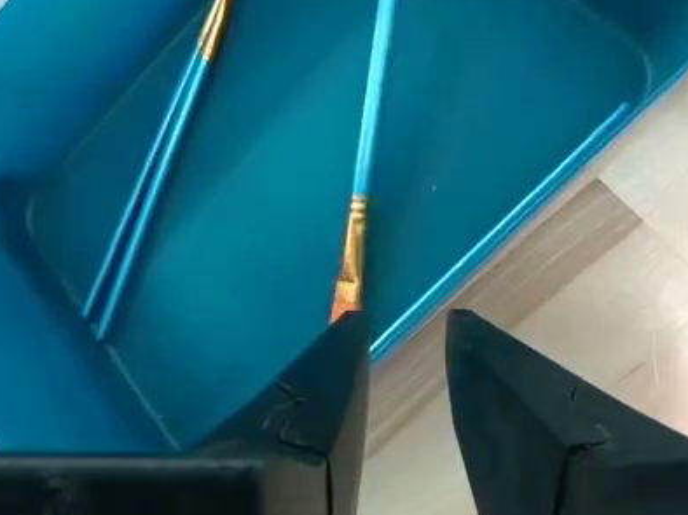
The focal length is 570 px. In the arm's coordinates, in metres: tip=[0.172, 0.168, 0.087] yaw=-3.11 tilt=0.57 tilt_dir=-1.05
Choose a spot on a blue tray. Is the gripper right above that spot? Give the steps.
Blue tray: at (528, 70)
Where the gripper would land: (469, 324)
Offset right in the image: about 0.025 m
Offset up in the image: about 0.095 m
Image right, in the arm's axes = (cos(yaw), sin(yaw)) = (cos(-3.11), sin(-3.11)) = (-1.000, -0.032)
Image up, in the arm's axes = (-sin(yaw), cos(yaw)) = (0.032, -1.000)
Move = offset right * image right + offset up * image up = 0.025 * (-1.000, -0.032) + 0.095 * (0.032, -1.000) = (-0.022, -0.096) m
Goal = tip + move = (0.172, 0.168) + (-0.022, -0.096) = (0.150, 0.072) m
Length of the move = sqrt((-0.022)^2 + (-0.096)^2) = 0.098 m
Lined up (within 0.02 m)? 0.098 >= 0.02, so no
